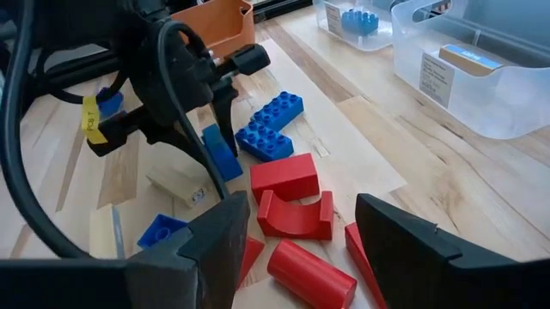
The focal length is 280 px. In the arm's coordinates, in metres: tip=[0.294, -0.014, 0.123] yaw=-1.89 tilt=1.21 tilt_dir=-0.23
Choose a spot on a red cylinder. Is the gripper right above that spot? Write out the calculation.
Red cylinder: pixel (310, 277)
Where the gripper would land: (332, 305)
Error right in the image ≈ -0.012 m
Error up in the image ≈ 0.018 m
Image right, in the arm's axes = (cos(yaw), sin(yaw)) = (cos(-1.89), sin(-1.89)) = (-0.314, -0.949)
Image up, in the arm's axes = (-sin(yaw), cos(yaw)) = (0.949, -0.314)
Move = error right * image right + error up * image up = -0.012 * (-0.314, -0.949) + 0.018 * (0.949, -0.314) = (0.021, 0.006) m
Goal = tip + move = (0.294, -0.014) + (0.021, 0.006) = (0.315, -0.008) m
Length of the move = sqrt(0.021^2 + 0.006^2) = 0.022 m
Lined up (within 0.02 m)? 0.022 >= 0.02, so no
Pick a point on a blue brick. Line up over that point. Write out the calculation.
Blue brick: pixel (262, 142)
Where the gripper would land: (332, 305)
Error right in the image ≈ -0.054 m
Error up in the image ≈ 0.173 m
Image right, in the arm's axes = (cos(yaw), sin(yaw)) = (cos(-1.89), sin(-1.89)) = (-0.314, -0.949)
Image up, in the arm's axes = (-sin(yaw), cos(yaw)) = (0.949, -0.314)
Move = error right * image right + error up * image up = -0.054 * (-0.314, -0.949) + 0.173 * (0.949, -0.314) = (0.181, -0.003) m
Goal = tip + move = (0.294, -0.014) + (0.181, -0.003) = (0.475, -0.017) m
Length of the move = sqrt(0.181^2 + (-0.003)^2) = 0.181 m
Already lined up (within 0.02 m)? 0.181 >= 0.02, so no
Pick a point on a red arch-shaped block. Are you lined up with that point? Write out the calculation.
Red arch-shaped block: pixel (289, 220)
Where the gripper would land: (332, 305)
Error right in the image ≈ -0.028 m
Error up in the image ≈ 0.076 m
Image right, in the arm's axes = (cos(yaw), sin(yaw)) = (cos(-1.89), sin(-1.89)) = (-0.314, -0.949)
Image up, in the arm's axes = (-sin(yaw), cos(yaw)) = (0.949, -0.314)
Move = error right * image right + error up * image up = -0.028 * (-0.314, -0.949) + 0.076 * (0.949, -0.314) = (0.081, 0.003) m
Goal = tip + move = (0.294, -0.014) + (0.081, 0.003) = (0.375, -0.011) m
Length of the move = sqrt(0.081^2 + 0.003^2) = 0.081 m
Lined up (within 0.02 m)? 0.081 >= 0.02, so no
